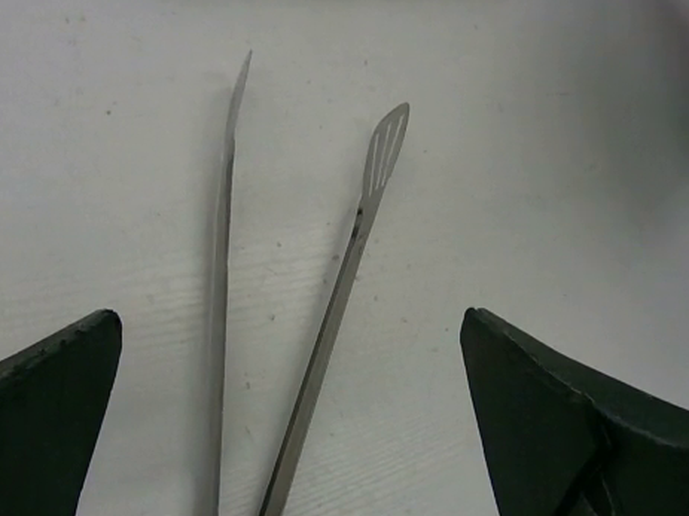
Depth-wise, of point x=527, y=223 and point x=271, y=313, the nearer is point x=271, y=313.
Seen from the camera, point x=338, y=494 lies at a depth of 0.29 metres.
The photo places point x=311, y=366 at a depth of 0.30 metres.
Point x=438, y=472 lies at roughly 0.31 metres from the camera.
In camera coordinates, point x=575, y=417 has a depth of 0.09 metres.
Point x=420, y=301 is at a depth of 0.33 metres.
As the crow flies, point x=271, y=313 to point x=527, y=223 is 0.18 metres.
